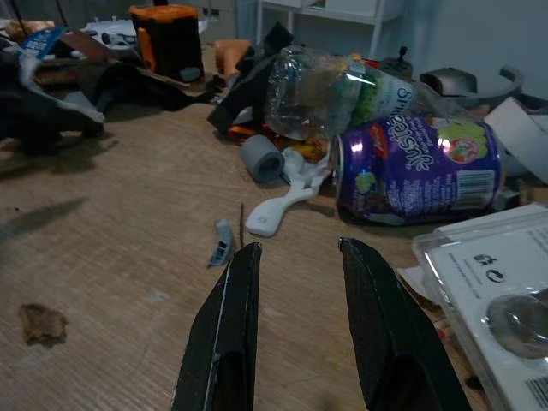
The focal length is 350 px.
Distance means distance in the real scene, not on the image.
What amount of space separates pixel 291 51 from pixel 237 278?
0.231 meters

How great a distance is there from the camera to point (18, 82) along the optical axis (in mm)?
288

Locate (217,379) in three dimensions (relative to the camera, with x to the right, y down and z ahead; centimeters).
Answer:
(-1.0, 3.2, 6.1)

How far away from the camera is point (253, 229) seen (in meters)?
0.241

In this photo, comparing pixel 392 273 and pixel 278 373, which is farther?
pixel 278 373

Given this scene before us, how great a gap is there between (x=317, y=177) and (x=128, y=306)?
16.2cm

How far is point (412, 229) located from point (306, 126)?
0.364 feet

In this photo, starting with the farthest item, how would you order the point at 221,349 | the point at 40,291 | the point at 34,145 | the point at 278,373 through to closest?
the point at 34,145 → the point at 40,291 → the point at 278,373 → the point at 221,349

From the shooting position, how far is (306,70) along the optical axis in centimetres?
26.1

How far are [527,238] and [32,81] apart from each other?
1.253ft

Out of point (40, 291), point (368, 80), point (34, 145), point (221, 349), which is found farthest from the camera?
point (34, 145)

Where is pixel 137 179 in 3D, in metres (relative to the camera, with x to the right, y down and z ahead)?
(-0.123, -0.019, 0.314)

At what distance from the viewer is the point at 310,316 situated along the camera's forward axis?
0.601ft

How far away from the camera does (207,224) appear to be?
0.254m

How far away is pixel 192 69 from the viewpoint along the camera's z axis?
18.18 inches

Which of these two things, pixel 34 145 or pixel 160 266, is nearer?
pixel 160 266

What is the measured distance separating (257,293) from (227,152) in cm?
29.1

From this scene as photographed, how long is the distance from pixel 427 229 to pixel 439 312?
0.086 metres

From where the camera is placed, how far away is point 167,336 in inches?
6.87

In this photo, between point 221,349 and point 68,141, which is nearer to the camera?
point 221,349

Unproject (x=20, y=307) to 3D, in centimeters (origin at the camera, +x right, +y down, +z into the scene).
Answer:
(-13.8, 5.9, 19.0)

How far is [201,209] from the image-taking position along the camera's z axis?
0.272 meters

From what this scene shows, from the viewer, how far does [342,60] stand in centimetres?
26.0
